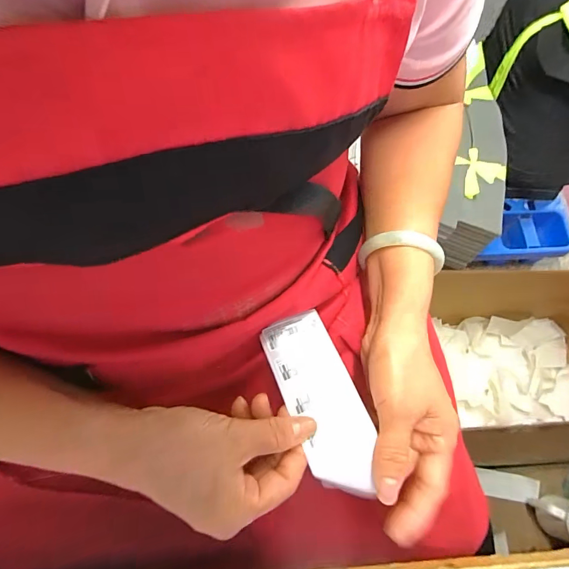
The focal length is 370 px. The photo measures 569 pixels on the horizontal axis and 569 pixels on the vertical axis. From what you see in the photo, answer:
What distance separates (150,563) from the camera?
415mm

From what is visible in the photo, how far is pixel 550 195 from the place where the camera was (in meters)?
1.03

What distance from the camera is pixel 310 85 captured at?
17.3cm

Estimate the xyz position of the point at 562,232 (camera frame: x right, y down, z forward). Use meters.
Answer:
(0.788, -0.146, 1.007)

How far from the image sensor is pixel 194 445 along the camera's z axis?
0.22 m

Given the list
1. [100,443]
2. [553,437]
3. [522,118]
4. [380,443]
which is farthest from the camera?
[553,437]

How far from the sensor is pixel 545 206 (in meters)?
1.03

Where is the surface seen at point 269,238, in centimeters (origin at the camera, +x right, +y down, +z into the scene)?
(-0.9, -3.1, 25.4)

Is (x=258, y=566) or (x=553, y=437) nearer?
(x=258, y=566)

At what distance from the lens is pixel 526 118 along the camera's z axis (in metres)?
0.86

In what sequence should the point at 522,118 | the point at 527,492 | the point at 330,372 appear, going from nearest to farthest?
the point at 330,372 < the point at 527,492 < the point at 522,118

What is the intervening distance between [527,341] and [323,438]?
941 millimetres

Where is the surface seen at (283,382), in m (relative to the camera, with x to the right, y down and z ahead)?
(0.000, 0.073, 0.272)

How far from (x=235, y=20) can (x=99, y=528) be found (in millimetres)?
495

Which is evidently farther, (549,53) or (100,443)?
(549,53)

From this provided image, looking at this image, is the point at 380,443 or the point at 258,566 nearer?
the point at 380,443

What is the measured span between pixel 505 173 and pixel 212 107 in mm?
902

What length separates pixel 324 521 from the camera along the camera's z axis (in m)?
0.43

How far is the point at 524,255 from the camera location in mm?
1068

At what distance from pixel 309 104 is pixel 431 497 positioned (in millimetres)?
251

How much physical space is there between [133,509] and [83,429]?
293mm

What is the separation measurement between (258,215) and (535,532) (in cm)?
91.0

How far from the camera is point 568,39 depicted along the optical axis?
0.72 metres
